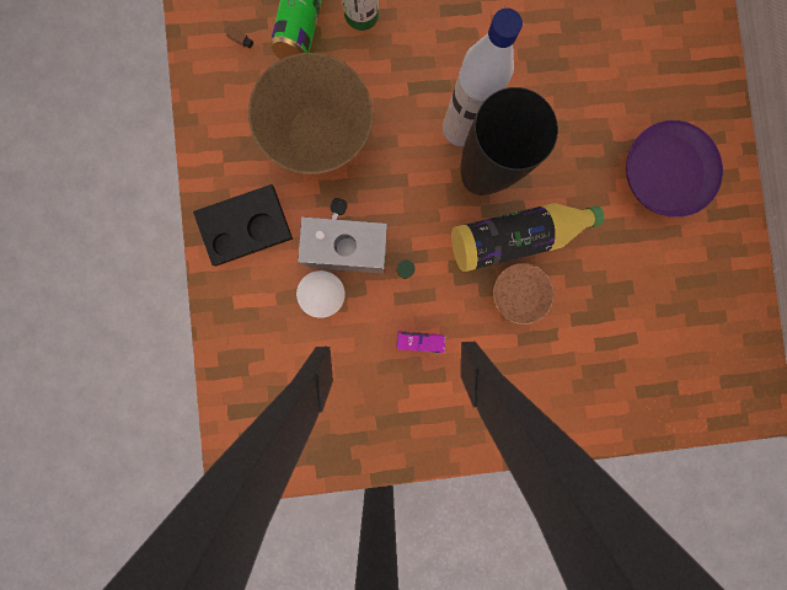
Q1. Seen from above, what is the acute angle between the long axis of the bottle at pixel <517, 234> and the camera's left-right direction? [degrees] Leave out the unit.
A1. 14

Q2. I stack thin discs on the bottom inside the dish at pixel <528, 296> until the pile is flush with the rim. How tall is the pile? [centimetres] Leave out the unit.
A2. 2.0

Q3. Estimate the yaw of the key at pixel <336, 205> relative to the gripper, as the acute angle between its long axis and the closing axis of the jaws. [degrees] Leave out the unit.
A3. 68

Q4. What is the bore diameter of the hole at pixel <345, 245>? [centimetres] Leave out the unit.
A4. 3.0

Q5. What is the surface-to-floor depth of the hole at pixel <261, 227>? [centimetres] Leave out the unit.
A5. 1.1

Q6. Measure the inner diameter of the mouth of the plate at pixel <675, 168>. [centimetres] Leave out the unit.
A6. 14.8

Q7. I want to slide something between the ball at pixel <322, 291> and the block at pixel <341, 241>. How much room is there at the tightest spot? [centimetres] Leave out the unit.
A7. 0.6

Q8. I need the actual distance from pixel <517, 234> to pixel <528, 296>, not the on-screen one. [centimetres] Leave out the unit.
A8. 11.3

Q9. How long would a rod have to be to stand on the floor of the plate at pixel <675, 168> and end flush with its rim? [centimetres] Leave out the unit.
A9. 1.5

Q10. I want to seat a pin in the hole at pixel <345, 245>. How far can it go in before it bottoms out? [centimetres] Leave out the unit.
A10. 2.6

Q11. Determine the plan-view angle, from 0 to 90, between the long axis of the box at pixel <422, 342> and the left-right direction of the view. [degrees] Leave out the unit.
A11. 5

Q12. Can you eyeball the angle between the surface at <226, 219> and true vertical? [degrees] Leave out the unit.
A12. 90

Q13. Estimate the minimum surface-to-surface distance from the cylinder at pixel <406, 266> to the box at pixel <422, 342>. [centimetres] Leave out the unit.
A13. 8.0

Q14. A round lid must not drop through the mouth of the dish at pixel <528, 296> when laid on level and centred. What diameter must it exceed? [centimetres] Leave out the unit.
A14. 8.8

